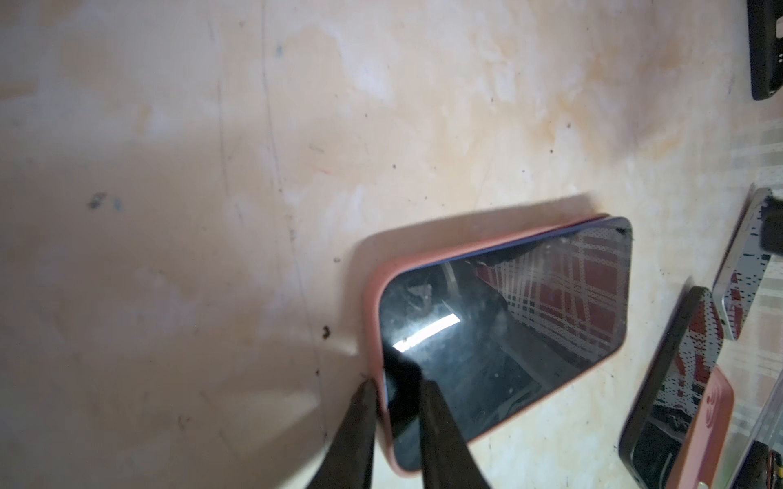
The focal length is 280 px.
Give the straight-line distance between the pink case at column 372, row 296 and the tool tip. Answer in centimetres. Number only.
3.6

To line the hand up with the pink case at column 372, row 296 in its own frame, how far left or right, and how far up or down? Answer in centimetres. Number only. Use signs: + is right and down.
[-0.7, -3.4]

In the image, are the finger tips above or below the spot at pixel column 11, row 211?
below

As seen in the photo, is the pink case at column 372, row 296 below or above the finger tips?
above

